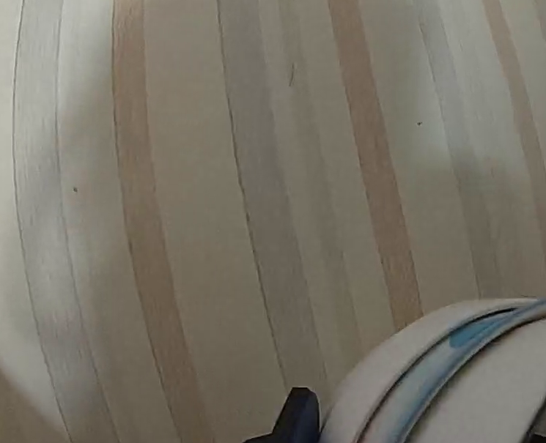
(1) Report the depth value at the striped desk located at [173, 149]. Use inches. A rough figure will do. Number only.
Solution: 6
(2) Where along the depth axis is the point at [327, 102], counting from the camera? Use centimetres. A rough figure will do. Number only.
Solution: 16
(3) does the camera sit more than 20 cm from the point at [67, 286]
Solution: No
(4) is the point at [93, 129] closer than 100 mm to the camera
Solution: No
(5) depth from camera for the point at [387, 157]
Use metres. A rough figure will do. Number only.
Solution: 0.16
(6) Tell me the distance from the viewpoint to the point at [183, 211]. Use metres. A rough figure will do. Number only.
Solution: 0.15
